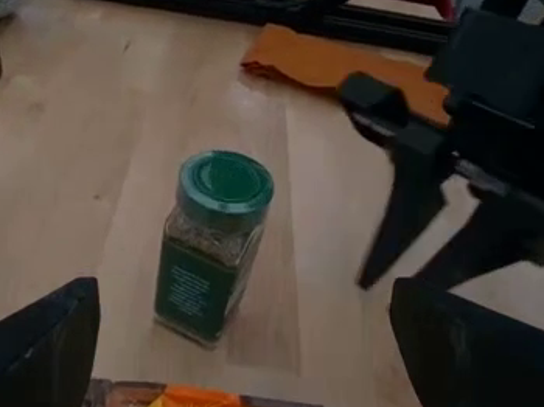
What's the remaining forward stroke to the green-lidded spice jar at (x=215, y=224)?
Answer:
approximately 11.5 centimetres
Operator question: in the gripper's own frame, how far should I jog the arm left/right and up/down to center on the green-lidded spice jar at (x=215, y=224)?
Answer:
left: 0.5 centimetres, down: 2.6 centimetres
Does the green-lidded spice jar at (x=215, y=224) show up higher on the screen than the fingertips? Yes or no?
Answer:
yes
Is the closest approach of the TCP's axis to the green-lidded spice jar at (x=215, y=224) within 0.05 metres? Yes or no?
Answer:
yes
